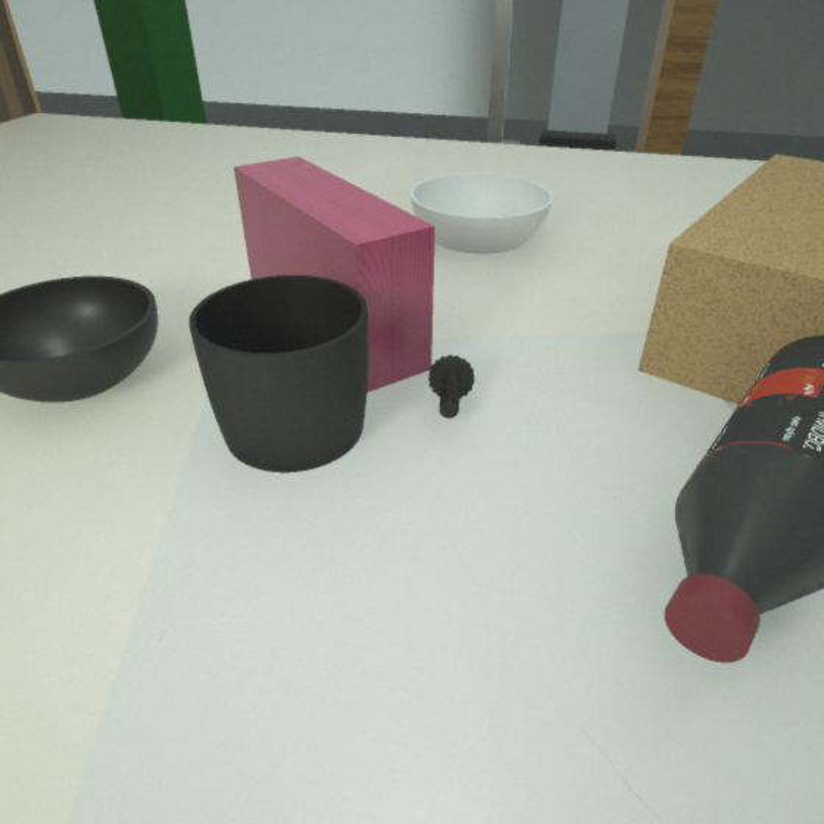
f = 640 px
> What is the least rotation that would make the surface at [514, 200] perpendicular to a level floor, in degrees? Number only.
26
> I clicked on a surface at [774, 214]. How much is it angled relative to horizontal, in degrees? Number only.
0
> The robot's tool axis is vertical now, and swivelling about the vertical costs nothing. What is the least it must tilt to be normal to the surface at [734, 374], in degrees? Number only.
90
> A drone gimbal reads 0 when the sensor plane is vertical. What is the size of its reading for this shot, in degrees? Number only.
36
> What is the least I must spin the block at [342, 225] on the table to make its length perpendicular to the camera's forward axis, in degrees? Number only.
56
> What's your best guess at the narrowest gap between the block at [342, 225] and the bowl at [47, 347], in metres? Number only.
0.090
